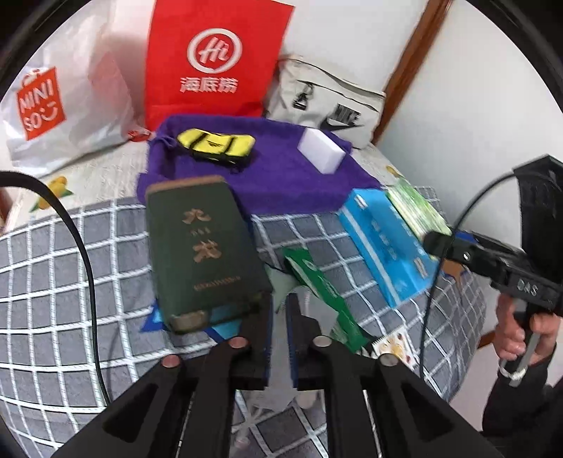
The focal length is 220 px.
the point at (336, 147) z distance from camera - 333 millimeters
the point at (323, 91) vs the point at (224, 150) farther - the point at (323, 91)
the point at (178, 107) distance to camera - 295 millimeters
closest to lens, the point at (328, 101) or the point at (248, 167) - the point at (248, 167)
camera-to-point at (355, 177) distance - 357 millimeters
